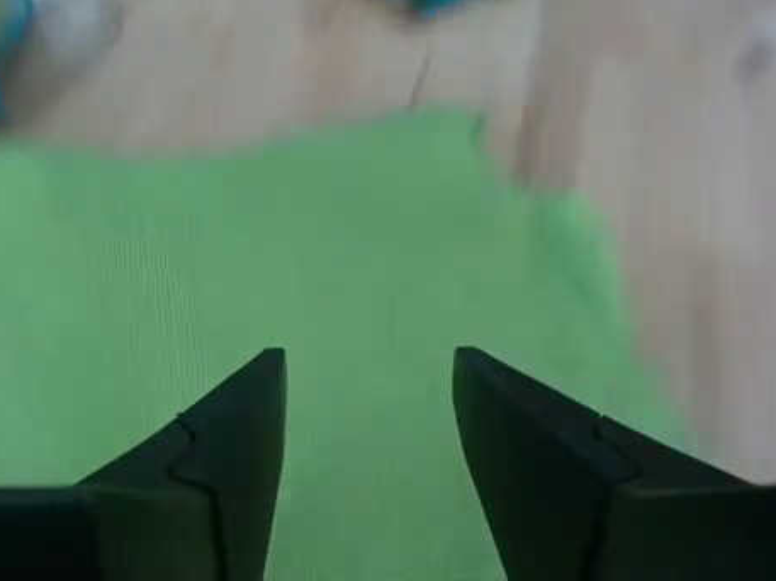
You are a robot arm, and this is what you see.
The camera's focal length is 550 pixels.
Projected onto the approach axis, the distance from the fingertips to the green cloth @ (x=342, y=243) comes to 10 centimeters.
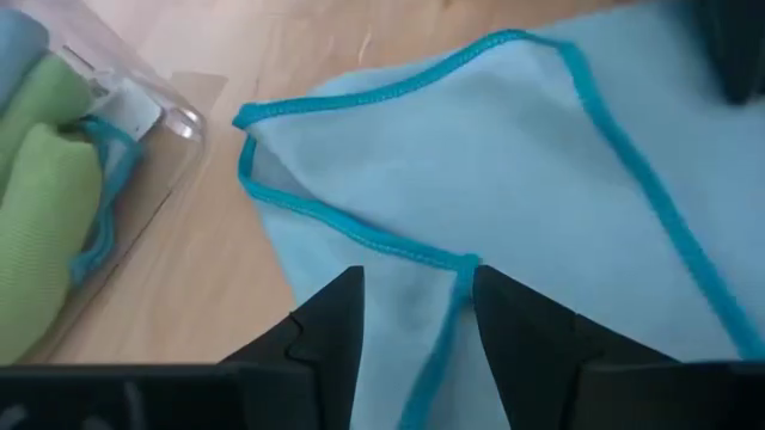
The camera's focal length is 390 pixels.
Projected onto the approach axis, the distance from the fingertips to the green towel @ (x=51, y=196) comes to 7 centimeters.
